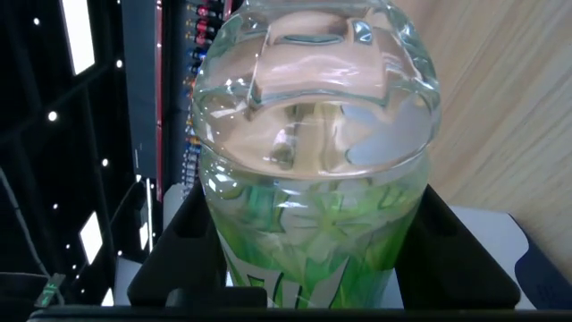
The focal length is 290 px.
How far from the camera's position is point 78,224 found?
302.7cm

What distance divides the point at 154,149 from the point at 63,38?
1508 millimetres

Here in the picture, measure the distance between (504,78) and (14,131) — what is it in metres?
3.060

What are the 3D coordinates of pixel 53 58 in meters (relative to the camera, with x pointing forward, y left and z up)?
(2.481, 1.987, 0.870)

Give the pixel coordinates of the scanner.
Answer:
(500, 241)

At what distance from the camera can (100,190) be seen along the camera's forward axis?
10.748ft

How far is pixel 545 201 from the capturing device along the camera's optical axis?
16.1 centimetres

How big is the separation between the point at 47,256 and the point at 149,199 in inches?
60.09

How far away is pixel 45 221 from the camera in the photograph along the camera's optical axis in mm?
2640

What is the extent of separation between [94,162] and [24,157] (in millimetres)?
758

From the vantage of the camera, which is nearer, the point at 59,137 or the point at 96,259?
the point at 59,137

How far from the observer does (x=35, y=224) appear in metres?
2.544

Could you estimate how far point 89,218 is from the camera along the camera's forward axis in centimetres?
318.6

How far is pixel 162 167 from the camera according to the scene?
2046mm

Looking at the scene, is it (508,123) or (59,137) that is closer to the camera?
(508,123)

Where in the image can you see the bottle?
(312,179)

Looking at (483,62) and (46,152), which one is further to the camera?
(46,152)

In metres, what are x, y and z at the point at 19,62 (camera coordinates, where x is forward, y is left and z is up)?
(2.221, 2.034, 0.750)

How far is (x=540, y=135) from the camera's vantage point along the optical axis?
17.0cm
